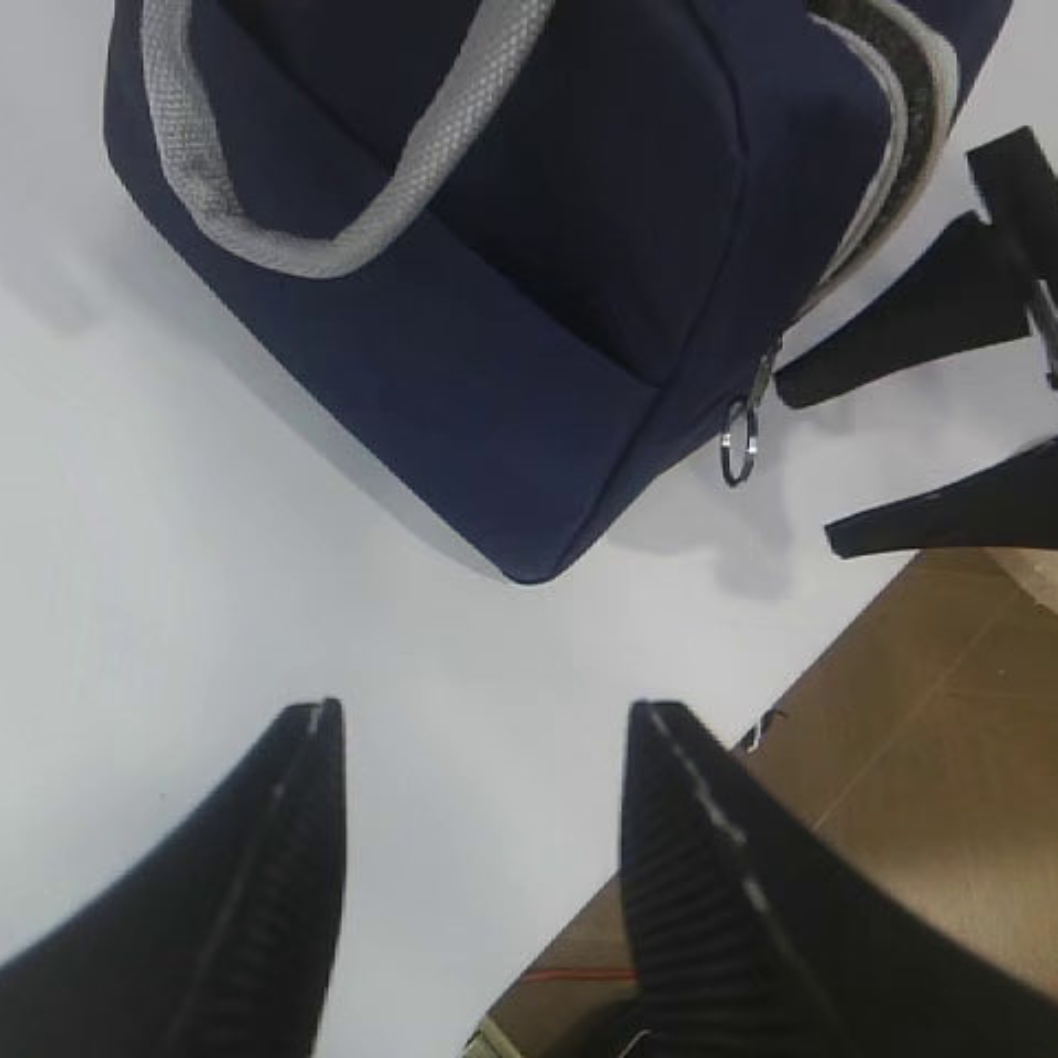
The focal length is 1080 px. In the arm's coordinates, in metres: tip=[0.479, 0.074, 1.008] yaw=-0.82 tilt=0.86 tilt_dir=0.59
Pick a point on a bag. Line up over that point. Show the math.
Bag: pixel (527, 232)
Going straight down, the gripper lands at: (338, 959)
Gap right in the picture ≈ 0.023 m
Gap up in the picture ≈ 0.148 m
Picture right, in the arm's axes = (cos(yaw), sin(yaw)) = (cos(-0.82), sin(-0.82)) = (0.682, -0.731)
Picture up, in the arm's axes = (-sin(yaw), cos(yaw)) = (0.731, 0.682)
Move = gap right × picture right + gap up × picture up = 0.023 × (0.682, -0.731) + 0.148 × (0.731, 0.682) = (0.124, 0.084) m
Goal = tip + move = (0.479, 0.074) + (0.124, 0.084) = (0.603, 0.158) m
Length of the move = √(0.124² + 0.084²) = 0.150 m
Lined up to begin with (within 0.02 m)? 0.150 ≥ 0.02, so no
